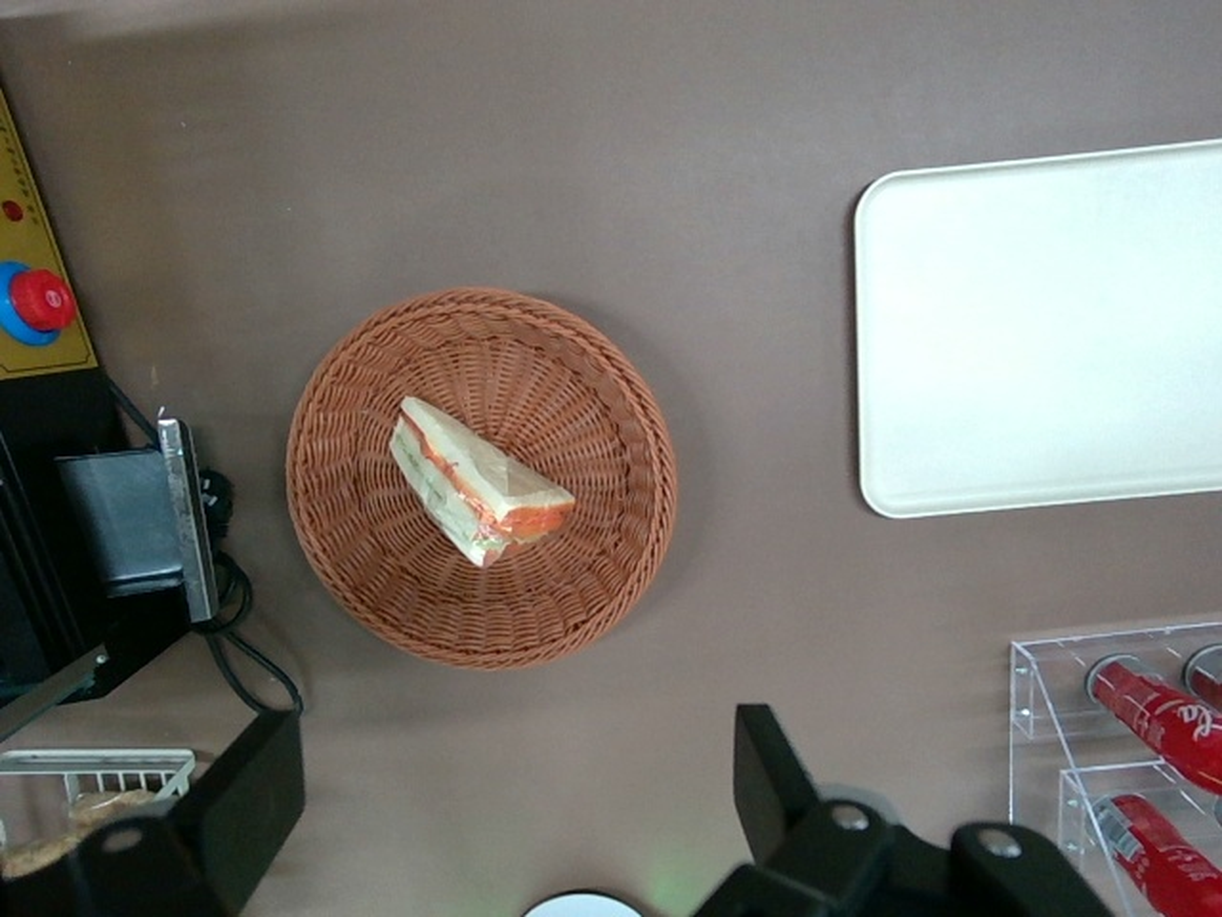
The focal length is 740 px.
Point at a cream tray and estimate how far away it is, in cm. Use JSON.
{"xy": [1051, 323], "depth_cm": 56.8}
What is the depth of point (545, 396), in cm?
57.3
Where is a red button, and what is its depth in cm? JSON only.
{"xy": [39, 306], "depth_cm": 50.9}
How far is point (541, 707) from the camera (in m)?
0.659
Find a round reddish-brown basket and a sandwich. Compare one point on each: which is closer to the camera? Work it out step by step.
Round reddish-brown basket: at (363, 554), depth ≈ 59.5 cm
Sandwich: at (478, 478), depth ≈ 49.4 cm
Depths: 49.4 < 59.5
Closer: sandwich
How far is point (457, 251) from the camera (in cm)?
56.5
